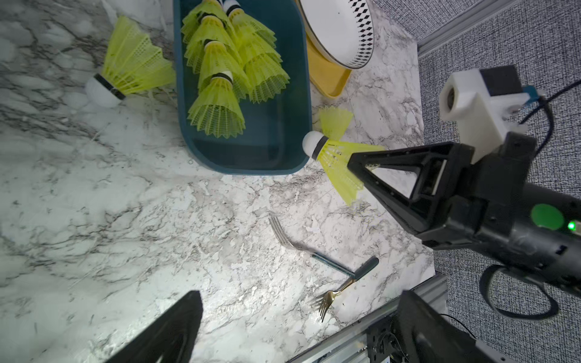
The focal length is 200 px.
is the teal handle at [372, 262] on the gripper's right side
Yes or no?
Yes
is the shuttlecock at [136, 71] on the gripper's right side
Yes or no?
No
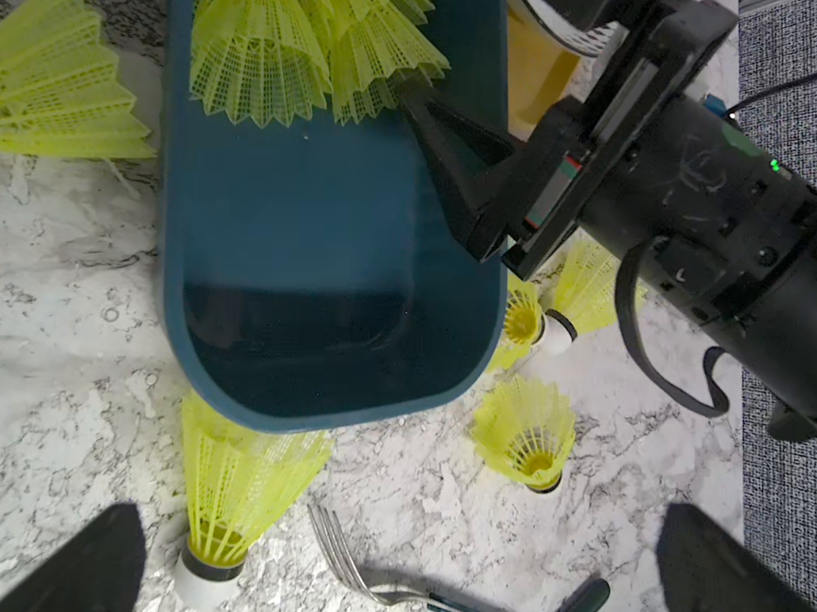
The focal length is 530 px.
is the neon yellow shuttlecock at [526, 421] on the gripper's right side
Yes or no?
Yes
is the silver fork on the gripper's right side
Yes or no?
No
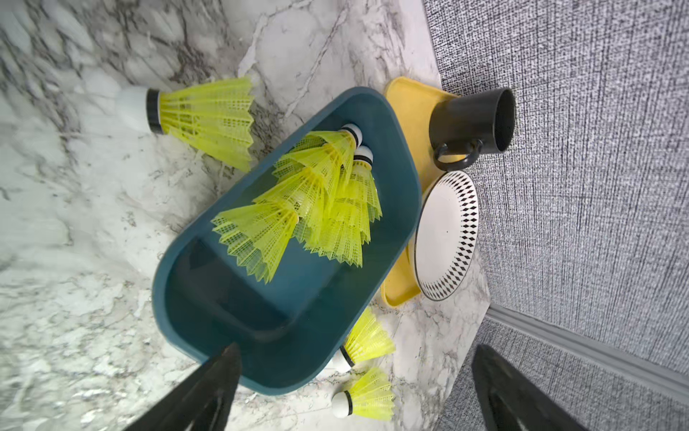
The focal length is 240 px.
is the neon yellow shuttlecock at [367, 400] on the gripper's right side
Yes or no?
Yes
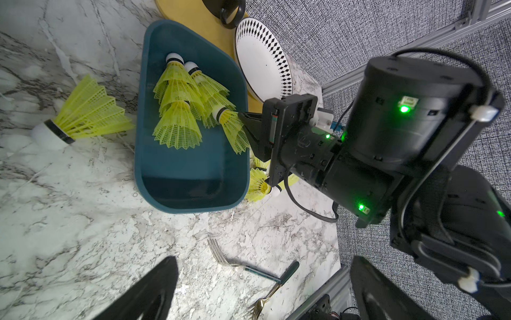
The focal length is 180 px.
is the fork at [219, 256] on the gripper's right side
Yes or no?
No
